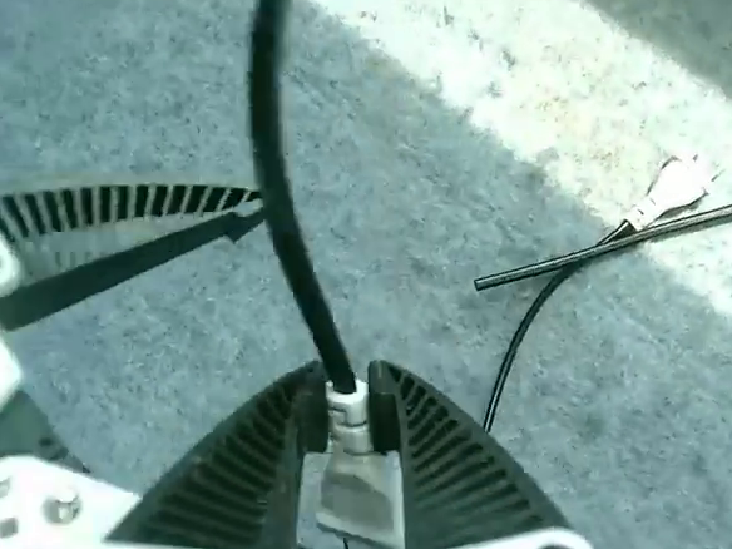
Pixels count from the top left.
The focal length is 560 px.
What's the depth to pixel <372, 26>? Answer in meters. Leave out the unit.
0.273
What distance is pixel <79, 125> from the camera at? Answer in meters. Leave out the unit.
0.279
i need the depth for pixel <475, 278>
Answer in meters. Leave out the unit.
0.248
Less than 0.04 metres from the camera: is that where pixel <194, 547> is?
No
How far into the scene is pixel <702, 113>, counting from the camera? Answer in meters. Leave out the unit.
0.261
